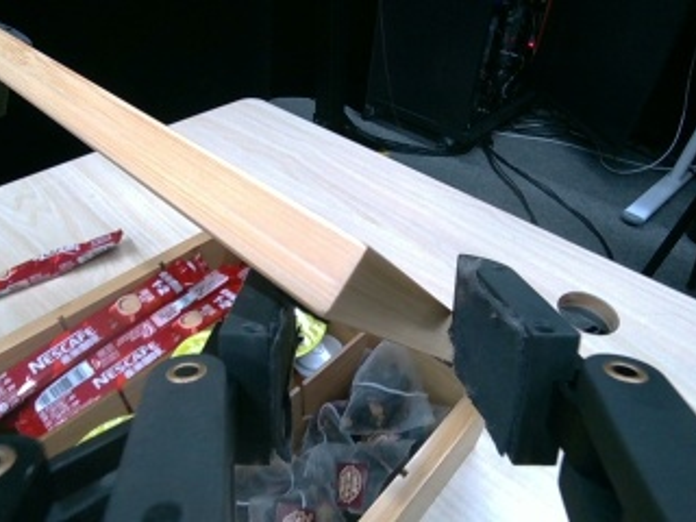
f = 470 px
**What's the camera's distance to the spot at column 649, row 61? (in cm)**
151.7cm.

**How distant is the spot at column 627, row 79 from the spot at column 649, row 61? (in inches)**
3.8in.

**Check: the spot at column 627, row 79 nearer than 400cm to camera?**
Yes.

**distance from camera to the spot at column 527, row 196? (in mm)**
1724mm.

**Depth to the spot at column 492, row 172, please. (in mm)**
1839mm.

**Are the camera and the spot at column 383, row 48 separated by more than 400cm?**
No.

